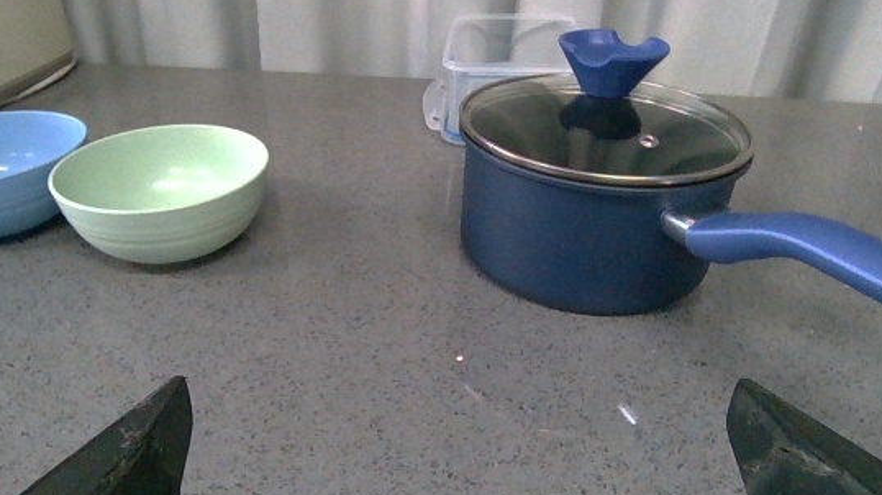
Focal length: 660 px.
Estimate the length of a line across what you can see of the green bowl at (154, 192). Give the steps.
True size ≈ 12.7 cm
Edge pixels: (53, 194), (263, 194)
Size in pixels = 263 - 53 = 210 px
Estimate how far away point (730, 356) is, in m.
0.349
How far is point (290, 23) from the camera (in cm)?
77.4
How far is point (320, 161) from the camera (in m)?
0.569
